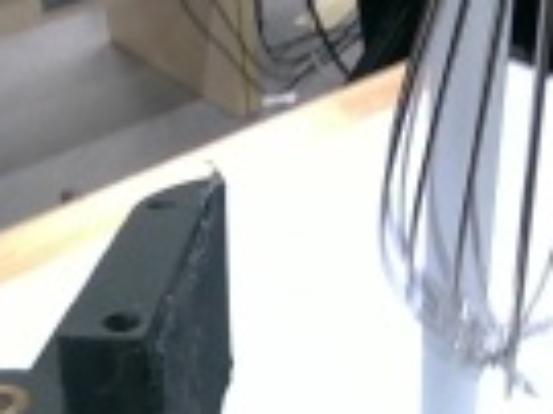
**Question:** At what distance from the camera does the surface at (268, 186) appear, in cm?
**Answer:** Seen from the camera, the surface at (268, 186) lies at a depth of 52.0 centimeters.

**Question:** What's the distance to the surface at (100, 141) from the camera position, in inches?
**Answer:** The depth of the surface at (100, 141) is 70.1 inches.

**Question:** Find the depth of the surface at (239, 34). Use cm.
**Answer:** From the lens, the surface at (239, 34) is about 172.8 centimeters away.

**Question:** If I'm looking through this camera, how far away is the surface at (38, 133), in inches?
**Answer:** Along the camera's viewing axis, the surface at (38, 133) is 71.6 inches out.

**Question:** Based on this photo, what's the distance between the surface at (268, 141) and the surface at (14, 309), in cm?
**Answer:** Measured point to point, the surface at (268, 141) and the surface at (14, 309) are 19.5 centimeters apart.

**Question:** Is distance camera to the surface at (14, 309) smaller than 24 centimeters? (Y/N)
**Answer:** N

